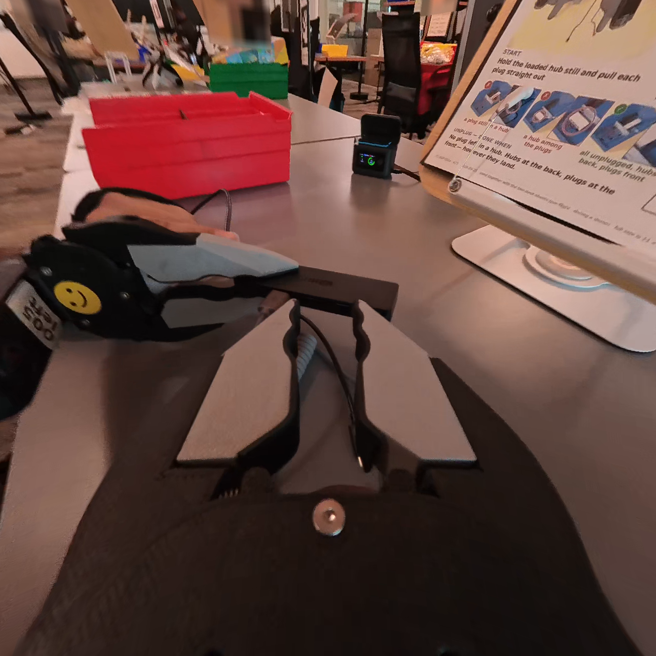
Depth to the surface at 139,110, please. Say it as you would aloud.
Forty-nine centimetres
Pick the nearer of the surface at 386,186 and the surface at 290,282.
The surface at 290,282
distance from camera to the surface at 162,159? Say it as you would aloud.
Thirty-nine centimetres
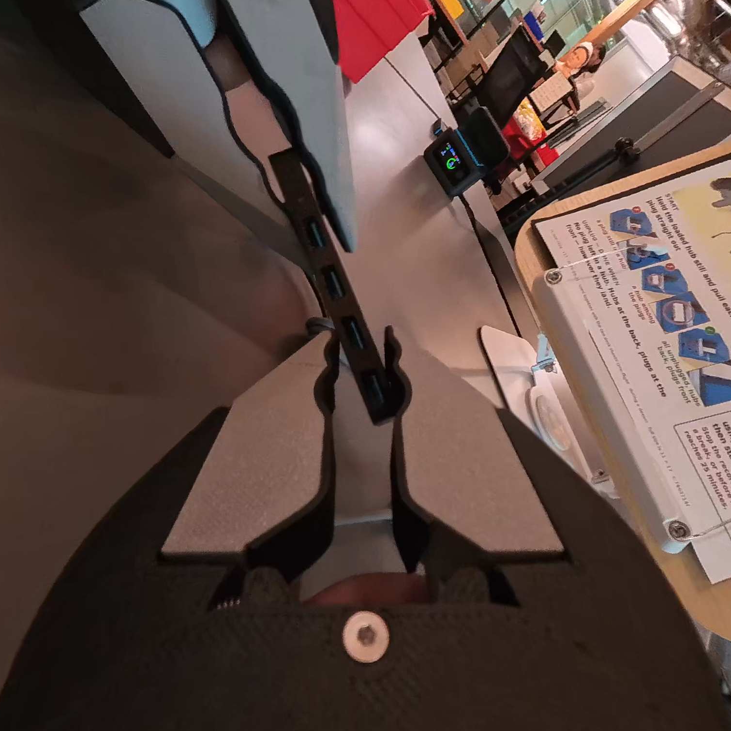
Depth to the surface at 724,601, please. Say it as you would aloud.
Twenty-four centimetres
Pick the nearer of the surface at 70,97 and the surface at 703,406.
The surface at 70,97
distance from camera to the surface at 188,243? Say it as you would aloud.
Eighteen centimetres
